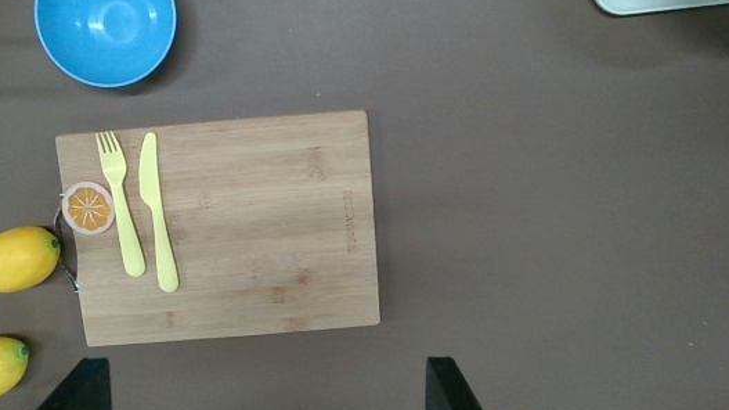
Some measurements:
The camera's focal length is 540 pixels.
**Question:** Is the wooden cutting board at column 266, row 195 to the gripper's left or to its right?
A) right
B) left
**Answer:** B

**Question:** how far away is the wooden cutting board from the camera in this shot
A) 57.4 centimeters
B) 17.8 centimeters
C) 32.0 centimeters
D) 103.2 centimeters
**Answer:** A

